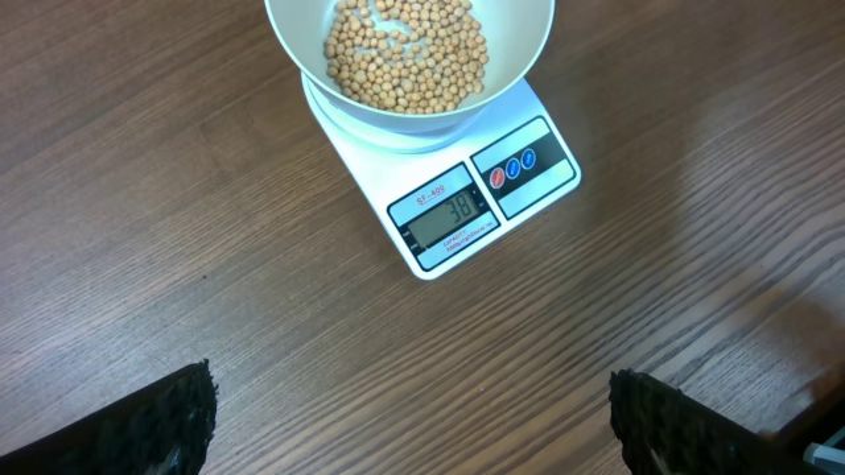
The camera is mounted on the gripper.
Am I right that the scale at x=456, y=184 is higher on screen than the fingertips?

Yes.

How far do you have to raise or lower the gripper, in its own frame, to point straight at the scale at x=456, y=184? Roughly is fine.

It's 3 centimetres down.

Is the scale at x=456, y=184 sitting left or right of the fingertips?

Easy: right.

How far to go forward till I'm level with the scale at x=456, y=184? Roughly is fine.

Still 23 centimetres.

